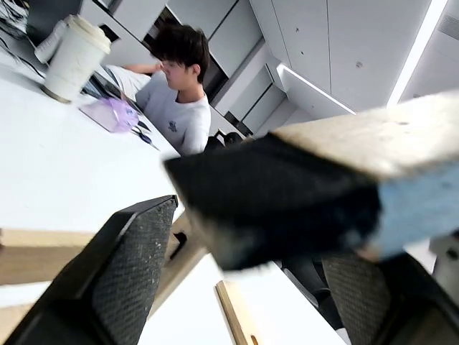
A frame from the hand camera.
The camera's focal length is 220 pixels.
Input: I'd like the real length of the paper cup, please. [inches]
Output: 7.3 in.
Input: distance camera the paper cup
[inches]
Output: 18.3 in.
